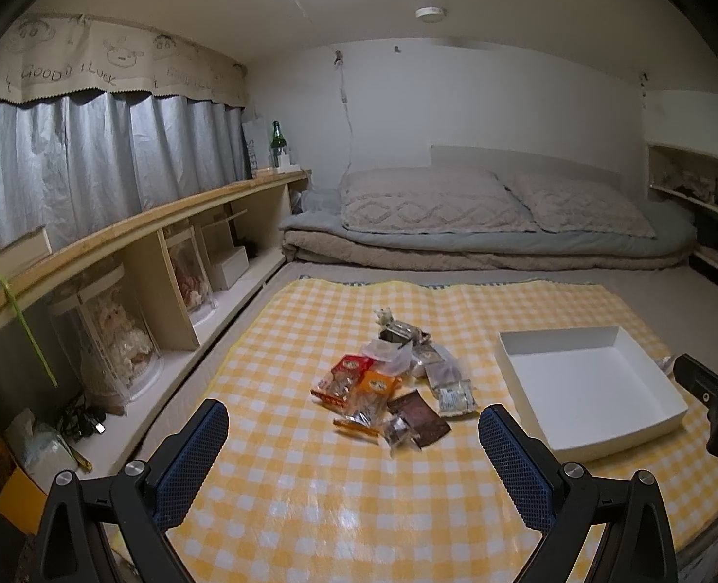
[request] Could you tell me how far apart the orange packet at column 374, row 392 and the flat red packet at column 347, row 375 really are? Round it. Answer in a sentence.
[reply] The distance is about 6 cm.
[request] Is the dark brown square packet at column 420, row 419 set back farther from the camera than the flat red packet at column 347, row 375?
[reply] no
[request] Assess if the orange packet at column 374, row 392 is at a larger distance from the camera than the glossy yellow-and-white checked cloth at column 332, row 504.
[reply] yes
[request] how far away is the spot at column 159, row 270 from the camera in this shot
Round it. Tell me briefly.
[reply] Depth: 48 cm.
